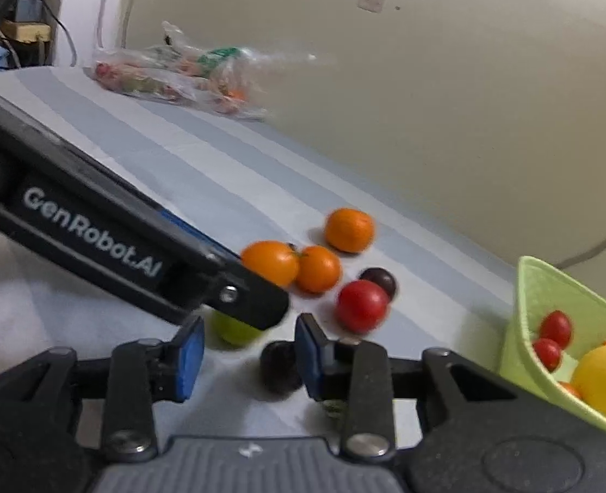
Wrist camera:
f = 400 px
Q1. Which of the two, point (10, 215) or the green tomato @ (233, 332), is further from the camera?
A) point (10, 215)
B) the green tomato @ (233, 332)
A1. B

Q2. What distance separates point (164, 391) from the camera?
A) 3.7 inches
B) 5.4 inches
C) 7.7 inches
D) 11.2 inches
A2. A

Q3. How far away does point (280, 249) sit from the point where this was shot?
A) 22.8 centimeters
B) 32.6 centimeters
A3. A

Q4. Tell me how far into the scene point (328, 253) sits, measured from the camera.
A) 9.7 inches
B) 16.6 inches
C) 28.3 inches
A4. A

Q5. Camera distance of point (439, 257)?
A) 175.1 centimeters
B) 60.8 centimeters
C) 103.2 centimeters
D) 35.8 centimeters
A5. D

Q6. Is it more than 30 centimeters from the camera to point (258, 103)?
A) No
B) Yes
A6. B

